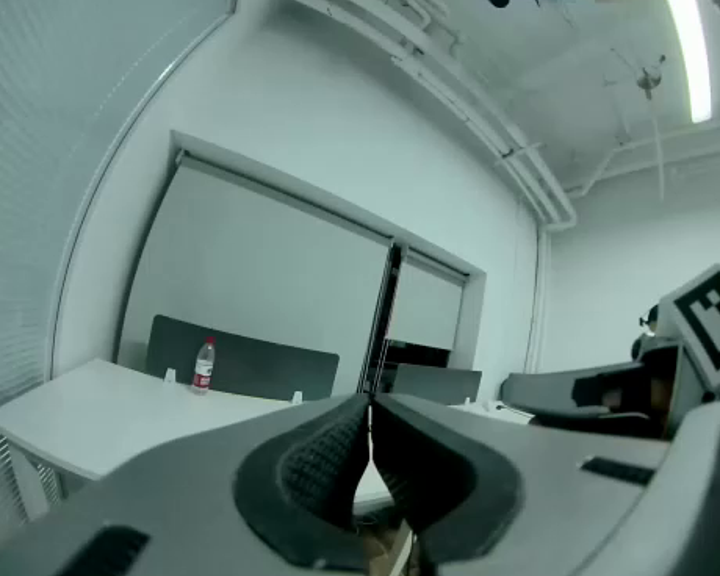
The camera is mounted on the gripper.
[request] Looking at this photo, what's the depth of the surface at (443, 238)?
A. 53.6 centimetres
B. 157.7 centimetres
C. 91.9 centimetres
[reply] B
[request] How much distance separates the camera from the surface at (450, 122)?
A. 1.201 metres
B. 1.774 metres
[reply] B
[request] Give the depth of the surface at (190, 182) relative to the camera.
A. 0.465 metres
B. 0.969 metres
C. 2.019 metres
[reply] B
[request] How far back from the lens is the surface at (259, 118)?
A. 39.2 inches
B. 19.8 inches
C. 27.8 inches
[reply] A
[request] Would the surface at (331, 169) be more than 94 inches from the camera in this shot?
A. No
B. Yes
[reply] A
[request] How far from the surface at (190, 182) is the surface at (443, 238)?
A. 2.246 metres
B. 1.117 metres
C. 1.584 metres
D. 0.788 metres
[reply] C
